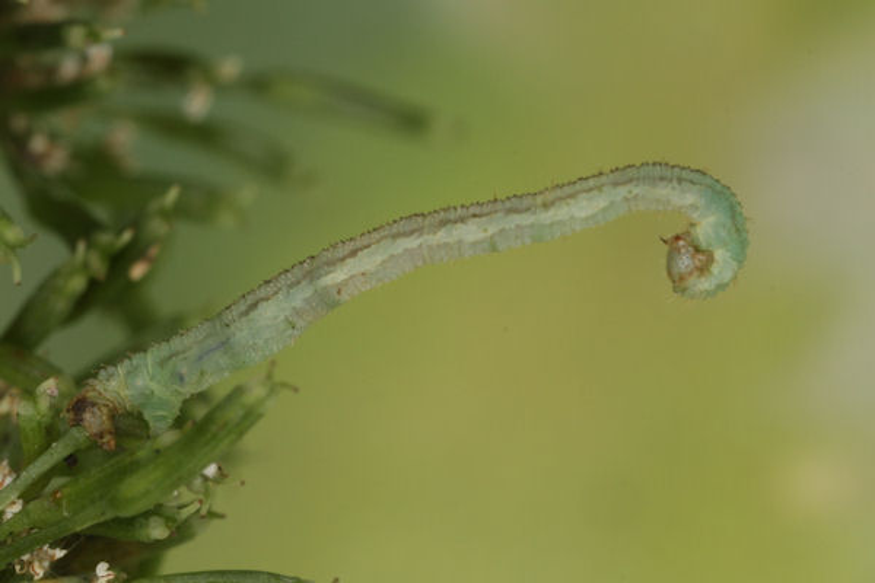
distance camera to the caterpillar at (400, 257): 4.0 cm
